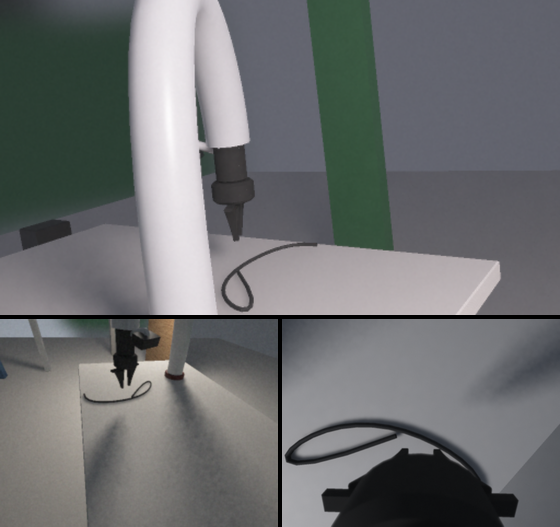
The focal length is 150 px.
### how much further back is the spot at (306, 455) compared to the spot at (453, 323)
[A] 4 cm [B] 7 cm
A

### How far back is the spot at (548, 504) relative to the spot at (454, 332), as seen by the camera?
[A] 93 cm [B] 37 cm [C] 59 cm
A

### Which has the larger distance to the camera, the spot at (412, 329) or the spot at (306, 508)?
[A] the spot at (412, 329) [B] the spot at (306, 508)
B

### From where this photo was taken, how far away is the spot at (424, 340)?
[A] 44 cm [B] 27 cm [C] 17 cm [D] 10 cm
C

